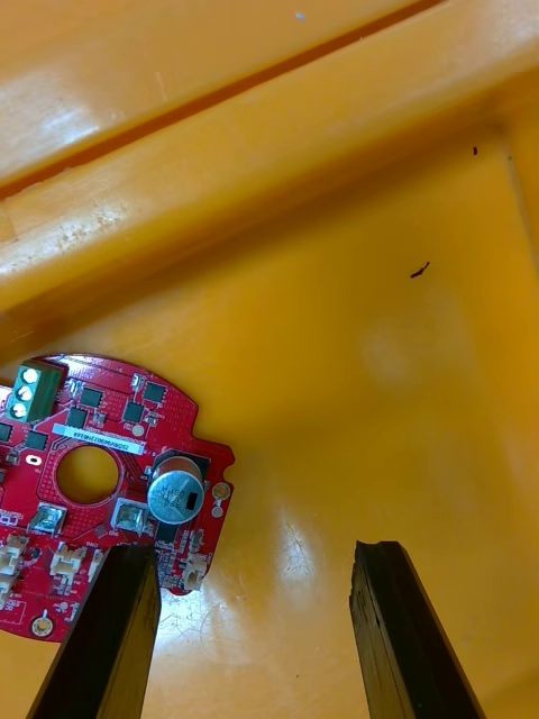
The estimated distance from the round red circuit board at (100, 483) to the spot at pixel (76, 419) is 0.9 inches.
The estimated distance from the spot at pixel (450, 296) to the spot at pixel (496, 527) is 3.8 inches.
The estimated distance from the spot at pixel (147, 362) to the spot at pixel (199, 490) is 1.7 inches.
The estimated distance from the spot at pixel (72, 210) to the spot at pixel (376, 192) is 3.9 inches.
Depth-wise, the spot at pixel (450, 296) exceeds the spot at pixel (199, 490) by 0.9 inches.
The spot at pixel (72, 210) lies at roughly 2.7 inches from the camera.
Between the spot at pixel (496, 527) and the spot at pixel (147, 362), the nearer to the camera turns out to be the spot at pixel (147, 362).
